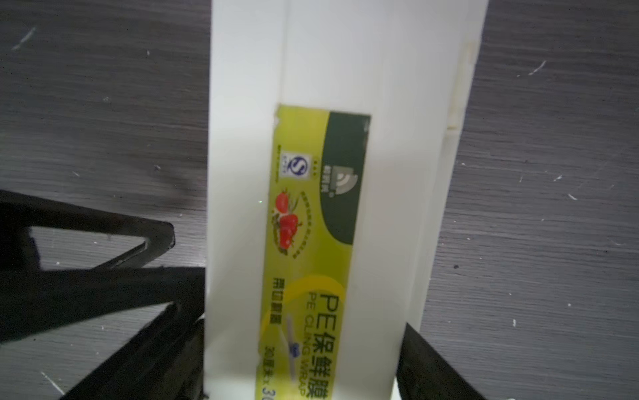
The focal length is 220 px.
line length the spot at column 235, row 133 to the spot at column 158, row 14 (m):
0.144
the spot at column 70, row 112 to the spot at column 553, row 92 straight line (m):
0.326
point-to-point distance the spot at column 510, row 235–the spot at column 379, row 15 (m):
0.173
